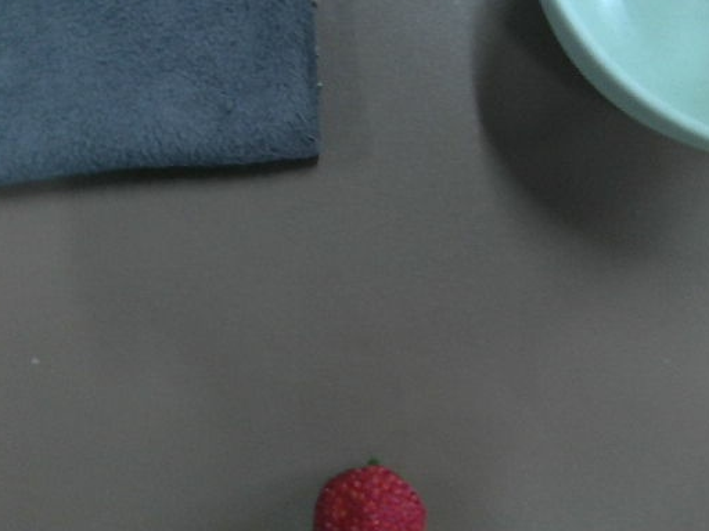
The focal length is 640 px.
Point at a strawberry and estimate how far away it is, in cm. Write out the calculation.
Pixel: (363, 499)
Edge pixels: (320, 496), (417, 496)
Span in pixels = 417 - 320 = 97 px
True span ≈ 2.8 cm
Depth = focal length · true span / span in pixels = 640 · 2.8 / 97 = 18.5 cm
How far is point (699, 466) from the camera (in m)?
0.198
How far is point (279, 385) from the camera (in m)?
0.203
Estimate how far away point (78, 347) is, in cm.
20.6
